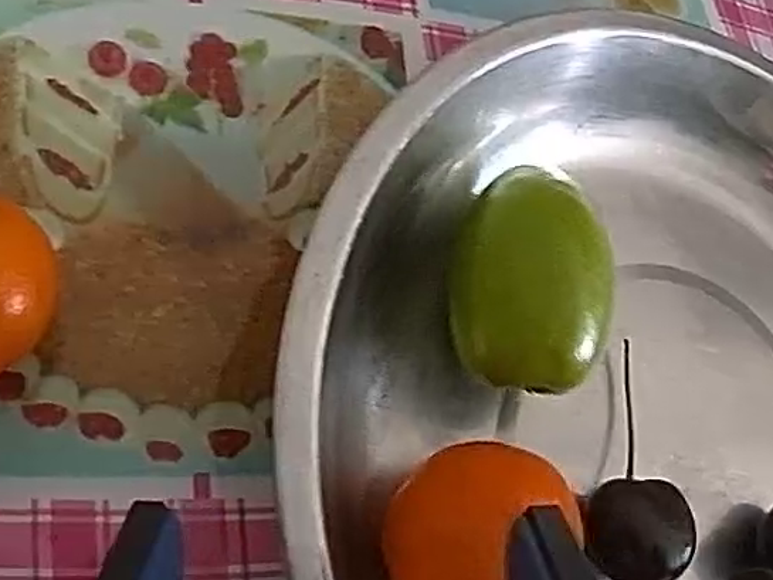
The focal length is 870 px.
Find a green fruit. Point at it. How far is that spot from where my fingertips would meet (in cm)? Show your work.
Where the fingertips would meet: pixel (335, 520), depth: about 13.1 cm
Green fruit: pixel (531, 271), depth: about 17.7 cm
Ahead = object depth - fingertip depth = 17.7 - 13.1 = 4.6 cm
Right of the fingertips: about 4.0 cm
Down from the fingertips: about -3.9 cm
Straight-line distance = sqrt(ahead^2 + right^2 + down^2) = sqrt(4.6^2 + 4.0^2 + (-3.9)^2) = 7.2 cm
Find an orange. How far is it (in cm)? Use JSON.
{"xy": [451, 514], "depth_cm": 15.7}
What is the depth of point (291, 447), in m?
0.146
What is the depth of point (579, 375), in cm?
18.0
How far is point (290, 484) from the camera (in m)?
0.144
